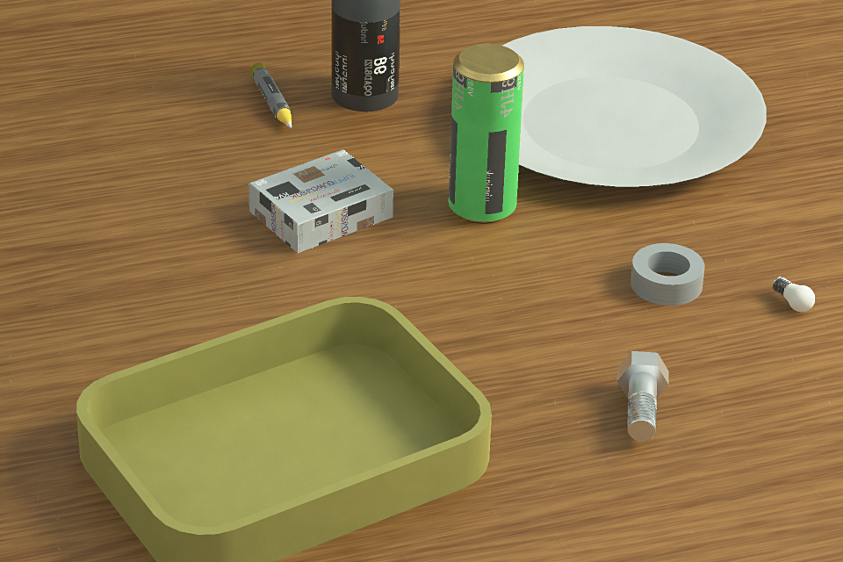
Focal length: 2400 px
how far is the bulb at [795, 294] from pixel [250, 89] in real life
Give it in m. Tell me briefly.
Around 0.5 m, point to point.

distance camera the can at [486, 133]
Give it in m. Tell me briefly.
I'd estimate 1.8 m.

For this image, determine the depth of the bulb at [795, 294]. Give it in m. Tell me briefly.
The depth is 1.8 m.

